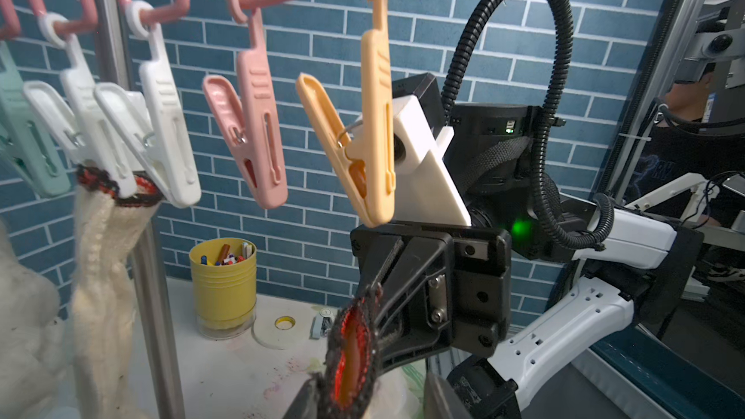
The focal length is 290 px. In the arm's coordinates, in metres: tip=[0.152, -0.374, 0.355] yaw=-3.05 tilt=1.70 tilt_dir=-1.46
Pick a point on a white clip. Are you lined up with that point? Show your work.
White clip: pixel (86, 136)
Where the gripper would land if it went straight down: (373, 380)
Gap right in the image ≈ -0.157 m
Gap up in the image ≈ 0.083 m
Image right, in the arm's axes = (cos(yaw), sin(yaw)) = (cos(-3.05), sin(-3.05)) = (-0.996, -0.091)
Image up, in the arm's axes = (-sin(yaw), cos(yaw)) = (0.091, -0.996)
Move = gap right × image right + gap up × image up = -0.157 × (-0.996, -0.091) + 0.083 × (0.091, -0.996) = (0.164, -0.068) m
Goal = tip + move = (0.152, -0.374) + (0.164, -0.068) = (0.316, -0.442) m
Length of the move = √(0.164² + (-0.068)²) = 0.178 m
Lined up (within 0.02 m)? 0.178 ≥ 0.02, so no
